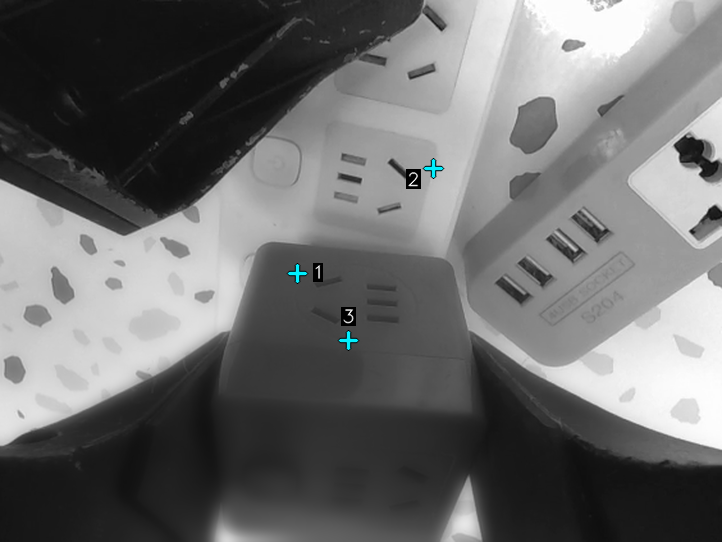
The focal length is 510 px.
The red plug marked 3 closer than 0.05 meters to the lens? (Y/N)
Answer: N
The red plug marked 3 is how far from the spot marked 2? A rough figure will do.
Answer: 0.06 meters
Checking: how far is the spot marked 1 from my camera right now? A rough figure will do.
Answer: 0.14 meters
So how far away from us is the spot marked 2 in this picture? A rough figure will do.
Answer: 0.15 meters
